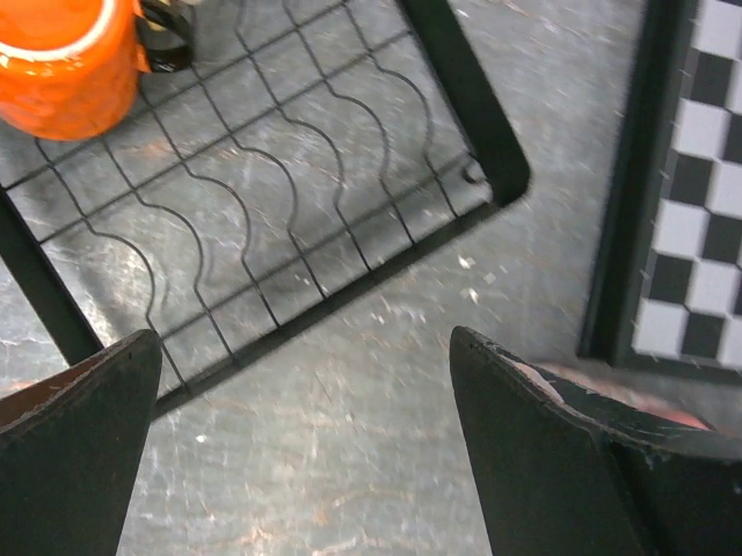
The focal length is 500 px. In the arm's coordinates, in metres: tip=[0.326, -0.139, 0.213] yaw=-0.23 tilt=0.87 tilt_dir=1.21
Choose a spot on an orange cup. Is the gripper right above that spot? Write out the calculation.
Orange cup: at (53, 57)
Spot straight below the gripper: (261, 301)
Error right in the image ≈ -0.097 m
Error up in the image ≈ 0.117 m
Image right, in the arm's axes = (cos(yaw), sin(yaw)) = (cos(-0.23), sin(-0.23)) = (0.974, -0.228)
Image up, in the arm's axes = (-sin(yaw), cos(yaw)) = (0.228, 0.974)
Move = error right × image right + error up × image up = -0.097 × (0.974, -0.228) + 0.117 × (0.228, 0.974) = (-0.068, 0.136) m
New position = tip + move = (0.326, -0.139) + (-0.068, 0.136) = (0.258, -0.003) m
Length of the move = √((-0.068)² + 0.136²) = 0.152 m
Lined up (within 0.02 m)? 0.152 ≥ 0.02, so no
